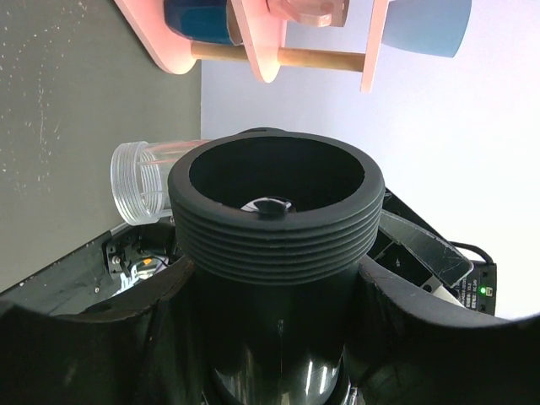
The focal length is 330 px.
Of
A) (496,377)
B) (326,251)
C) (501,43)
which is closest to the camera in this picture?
(496,377)

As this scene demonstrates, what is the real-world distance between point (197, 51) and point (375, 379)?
0.643 m

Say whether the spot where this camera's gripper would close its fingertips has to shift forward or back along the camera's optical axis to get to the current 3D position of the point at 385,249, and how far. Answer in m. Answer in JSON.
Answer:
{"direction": "forward", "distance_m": 0.104}

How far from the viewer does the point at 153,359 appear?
69 mm

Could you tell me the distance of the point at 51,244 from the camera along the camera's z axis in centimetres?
42.0

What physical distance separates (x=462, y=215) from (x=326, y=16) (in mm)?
547

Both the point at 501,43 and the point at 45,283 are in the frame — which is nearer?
the point at 45,283

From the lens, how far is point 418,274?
0.248 meters

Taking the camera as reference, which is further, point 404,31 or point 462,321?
point 404,31

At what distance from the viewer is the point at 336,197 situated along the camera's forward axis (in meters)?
0.107

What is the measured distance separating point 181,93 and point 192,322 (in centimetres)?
63.8

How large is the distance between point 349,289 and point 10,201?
409 mm

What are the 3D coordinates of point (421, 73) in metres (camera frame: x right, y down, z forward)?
(0.294, -0.258, 0.653)

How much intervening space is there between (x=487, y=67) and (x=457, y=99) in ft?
0.236

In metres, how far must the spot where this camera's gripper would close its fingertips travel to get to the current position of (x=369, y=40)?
0.352

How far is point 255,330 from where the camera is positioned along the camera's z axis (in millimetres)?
87

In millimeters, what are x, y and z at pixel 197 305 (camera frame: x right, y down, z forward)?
(-24, 32, 104)

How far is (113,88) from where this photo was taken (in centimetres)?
47.8

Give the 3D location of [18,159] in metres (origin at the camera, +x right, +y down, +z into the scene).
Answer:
(-0.282, -0.047, 0.359)

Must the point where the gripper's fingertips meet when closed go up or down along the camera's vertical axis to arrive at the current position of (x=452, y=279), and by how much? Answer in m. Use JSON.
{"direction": "down", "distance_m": 0.033}

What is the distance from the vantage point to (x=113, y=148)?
499 mm

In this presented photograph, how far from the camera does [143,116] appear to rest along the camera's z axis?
0.556 m

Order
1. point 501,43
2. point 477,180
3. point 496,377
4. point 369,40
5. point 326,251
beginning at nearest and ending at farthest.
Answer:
point 496,377 → point 326,251 → point 369,40 → point 501,43 → point 477,180

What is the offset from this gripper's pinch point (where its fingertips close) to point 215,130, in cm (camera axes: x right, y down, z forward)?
(-14.5, -19.7, 65.7)

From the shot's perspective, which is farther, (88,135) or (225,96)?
(225,96)

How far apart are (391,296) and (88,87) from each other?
1.574ft

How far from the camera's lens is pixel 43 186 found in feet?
1.295
